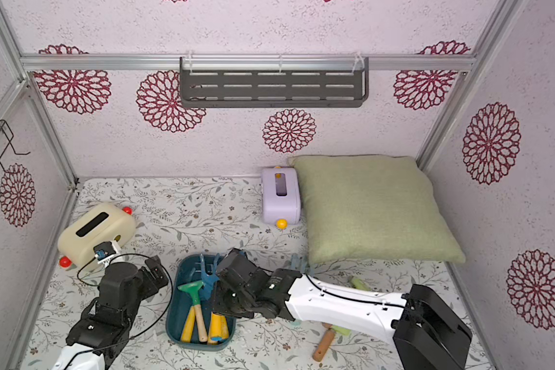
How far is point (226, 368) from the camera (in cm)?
84.7
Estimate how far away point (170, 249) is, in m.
1.063
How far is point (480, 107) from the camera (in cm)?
97.9
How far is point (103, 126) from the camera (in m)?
1.116
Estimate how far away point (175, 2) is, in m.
0.854
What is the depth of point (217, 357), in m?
0.861
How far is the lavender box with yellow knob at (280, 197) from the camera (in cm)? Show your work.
Opposite edges: (260, 197), (301, 197)
True span ≈ 11.9 cm
Span in the image = 301 - 260 = 41 px
Focal length ≈ 360 px
Depth = focal length · true span / span in the image = 360 · 11.9 / 41 = 104.5 cm
